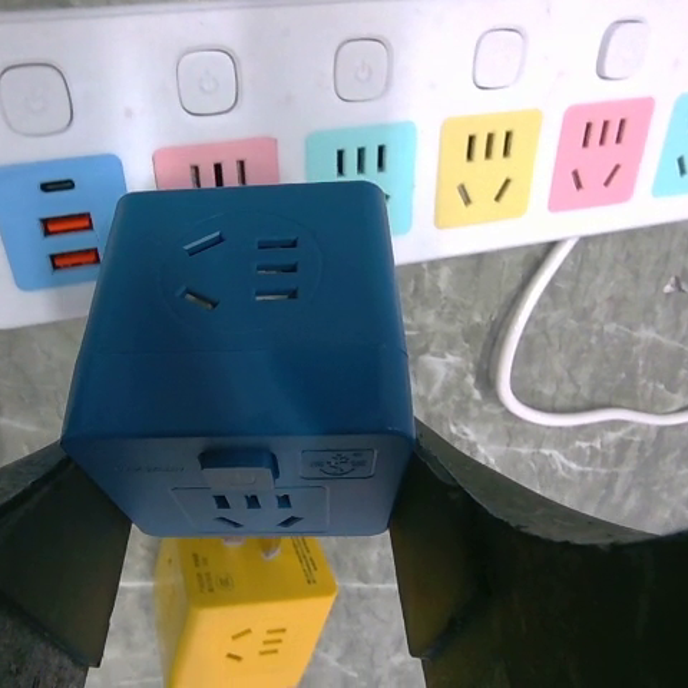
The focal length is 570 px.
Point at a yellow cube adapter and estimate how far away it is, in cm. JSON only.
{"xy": [245, 605], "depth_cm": 20.2}
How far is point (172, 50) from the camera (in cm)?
13.7
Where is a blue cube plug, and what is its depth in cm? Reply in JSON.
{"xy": [242, 404], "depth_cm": 9.5}
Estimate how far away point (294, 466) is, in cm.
10.2
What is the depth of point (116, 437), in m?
0.094
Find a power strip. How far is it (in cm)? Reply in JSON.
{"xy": [513, 122], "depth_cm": 16.9}
